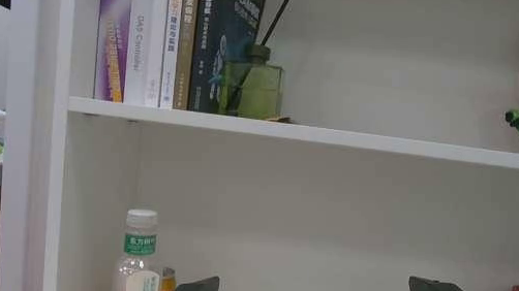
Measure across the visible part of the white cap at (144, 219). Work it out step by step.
Real size ~ 3.7 cm
Opposite edges: (127, 219), (156, 219)
Apparent size = 156 - 127 = 29 px
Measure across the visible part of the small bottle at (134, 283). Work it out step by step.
Real size ~ 6.0 cm
Opposite edges: (113, 282), (158, 286)
Apparent size = sqrt((158 - 113)**2 + (286 - 282)**2) = 45 px
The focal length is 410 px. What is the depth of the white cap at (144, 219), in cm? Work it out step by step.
Depth = focal length * real size / apparent size = 410 * 3.7 / 29 = 52.3 cm
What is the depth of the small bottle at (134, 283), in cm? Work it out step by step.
Depth = focal length * real size / apparent size = 410 * 6.0 / 45 = 54.7 cm
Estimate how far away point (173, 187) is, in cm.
76.6
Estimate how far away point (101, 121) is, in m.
0.604
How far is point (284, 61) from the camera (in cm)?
73.8
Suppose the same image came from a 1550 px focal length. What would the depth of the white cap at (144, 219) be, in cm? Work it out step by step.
Depth = focal length * real size / apparent size = 1550 * 3.7 / 29 = 197.8 cm
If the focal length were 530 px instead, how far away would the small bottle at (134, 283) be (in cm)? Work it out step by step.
Depth = focal length * real size / apparent size = 530 * 6.0 / 45 = 70.7 cm
